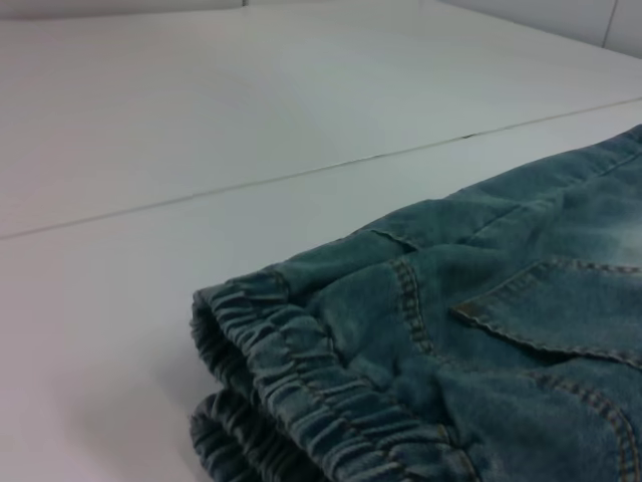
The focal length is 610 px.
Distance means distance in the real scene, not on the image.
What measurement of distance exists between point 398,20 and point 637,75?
0.389 m

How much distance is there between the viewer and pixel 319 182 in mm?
473

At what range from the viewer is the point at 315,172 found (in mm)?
489

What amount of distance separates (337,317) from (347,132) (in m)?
0.327

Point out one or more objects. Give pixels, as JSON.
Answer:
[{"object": "gathered band", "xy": [300, 392]}]

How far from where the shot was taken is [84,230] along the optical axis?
38.7 centimetres

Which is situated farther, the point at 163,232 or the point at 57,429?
the point at 163,232

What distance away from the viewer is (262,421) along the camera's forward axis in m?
0.245

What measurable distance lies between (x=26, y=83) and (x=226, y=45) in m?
0.274

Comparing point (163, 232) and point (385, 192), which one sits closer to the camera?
point (163, 232)

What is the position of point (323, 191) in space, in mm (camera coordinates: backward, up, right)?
(-460, 40, 7)

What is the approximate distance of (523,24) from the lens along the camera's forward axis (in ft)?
3.570

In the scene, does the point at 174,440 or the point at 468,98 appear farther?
the point at 468,98

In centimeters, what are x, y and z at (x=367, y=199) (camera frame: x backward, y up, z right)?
(-45.4, 3.3, 4.0)

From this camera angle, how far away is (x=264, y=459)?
0.236 meters

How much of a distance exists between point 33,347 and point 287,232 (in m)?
0.170

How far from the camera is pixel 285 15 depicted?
100.3cm

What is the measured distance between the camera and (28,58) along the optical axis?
0.699m
